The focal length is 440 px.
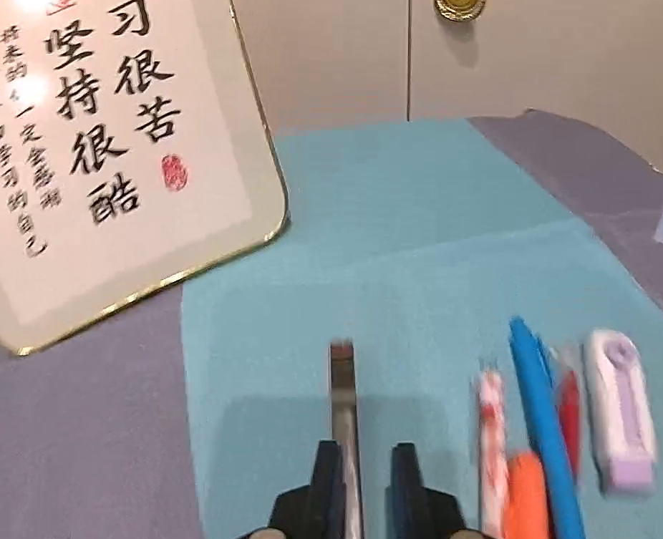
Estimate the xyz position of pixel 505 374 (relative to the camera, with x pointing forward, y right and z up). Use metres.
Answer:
(0.176, 0.075, -0.044)

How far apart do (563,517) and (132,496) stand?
161 millimetres

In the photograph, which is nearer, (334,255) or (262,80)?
(334,255)

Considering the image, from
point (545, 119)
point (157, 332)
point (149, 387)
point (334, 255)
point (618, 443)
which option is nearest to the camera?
point (618, 443)

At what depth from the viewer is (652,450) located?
124 millimetres

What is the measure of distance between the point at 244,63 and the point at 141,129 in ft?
0.222

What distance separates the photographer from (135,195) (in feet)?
0.718

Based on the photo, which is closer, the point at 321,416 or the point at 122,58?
the point at 321,416

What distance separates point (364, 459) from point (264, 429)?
0.042m

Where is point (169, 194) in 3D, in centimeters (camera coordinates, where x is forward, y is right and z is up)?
(22.6, -8.8, 4.3)

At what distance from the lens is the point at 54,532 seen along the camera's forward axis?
0.429 ft

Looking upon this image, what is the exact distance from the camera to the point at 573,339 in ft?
0.611

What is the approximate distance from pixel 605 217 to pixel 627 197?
4.9 centimetres

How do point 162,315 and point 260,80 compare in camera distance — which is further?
point 260,80

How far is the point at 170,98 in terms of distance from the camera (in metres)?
0.217

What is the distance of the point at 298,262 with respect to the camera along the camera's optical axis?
24.2 cm

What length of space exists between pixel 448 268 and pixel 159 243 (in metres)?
0.157

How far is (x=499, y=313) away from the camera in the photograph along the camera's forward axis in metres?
0.202

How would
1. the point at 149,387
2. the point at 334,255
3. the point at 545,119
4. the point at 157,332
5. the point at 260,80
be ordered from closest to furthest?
1. the point at 149,387
2. the point at 157,332
3. the point at 334,255
4. the point at 545,119
5. the point at 260,80

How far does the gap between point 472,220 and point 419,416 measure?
0.468 ft

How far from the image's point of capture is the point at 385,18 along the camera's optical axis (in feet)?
1.573

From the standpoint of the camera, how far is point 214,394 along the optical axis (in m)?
0.181

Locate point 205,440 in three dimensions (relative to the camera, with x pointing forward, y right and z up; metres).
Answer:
(0.164, -0.053, -0.067)
